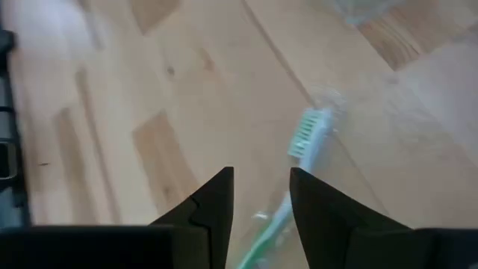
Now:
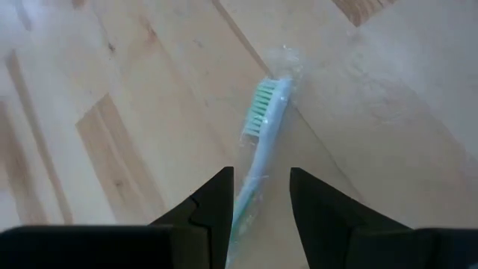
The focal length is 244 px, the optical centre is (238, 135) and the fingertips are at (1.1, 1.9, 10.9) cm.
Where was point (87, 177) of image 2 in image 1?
[137, 182]
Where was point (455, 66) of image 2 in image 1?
out of view
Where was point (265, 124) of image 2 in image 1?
[308, 148]
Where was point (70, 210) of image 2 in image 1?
[119, 211]
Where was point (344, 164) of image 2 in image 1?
[378, 188]
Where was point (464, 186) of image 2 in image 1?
out of view
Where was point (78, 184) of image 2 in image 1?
[128, 188]
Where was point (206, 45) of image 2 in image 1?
[258, 77]
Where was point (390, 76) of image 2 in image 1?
[423, 114]
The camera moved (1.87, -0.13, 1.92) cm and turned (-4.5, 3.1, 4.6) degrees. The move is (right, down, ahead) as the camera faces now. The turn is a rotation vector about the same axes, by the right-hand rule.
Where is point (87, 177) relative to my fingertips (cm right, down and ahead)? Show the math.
Match in image 1: (137, 182)
Lens distortion: small
Corrected for the turn = (137, 182) rotated by (4.5, -3.1, -4.6) degrees = (126, 172)
Shift in x = 126 − 87 = 39 px
Pixels from centre = 126 − 238 = -112 px
Depth = (focal length × move right − pixels from centre × move ahead) / shift = (244 × 1.87 − (-112) × 1.92) / 39 = (456.28 − (-215.04)) / 39 = 671.32 / 39 = 17.2 cm
Right of the camera ≈ -10.8 cm
Down from the camera ≈ 3.0 cm
From the fingertips = (right, down, depth) − fingertips = (-10.8, 3.0, 17.2) − (1.1, 1.9, 10.9) = (-11.9, 1.1, 6.3) cm
Would the fingertips close on that exact spot? no
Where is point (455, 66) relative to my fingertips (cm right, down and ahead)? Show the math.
Match in image 1: out of view, so can't triangulate
Depth by eye ≈ 9.8 cm
Right of the camera = (x − centre x) × depth / focal length = (455 − 238) × 9.8 / 244 = 8.7 cm
Down from the camera = (y − centre y) × depth / focal length = (66 − 135) × 9.8 / 244 = -2.8 cm
From the fingertips = (right, down, depth) − fingertips = (8.7, -2.8, 9.8) − (1.1, 1.9, 10.9) = (7.6, -4.7, -1.1) cm
Would the fingertips close on that exact spot? no
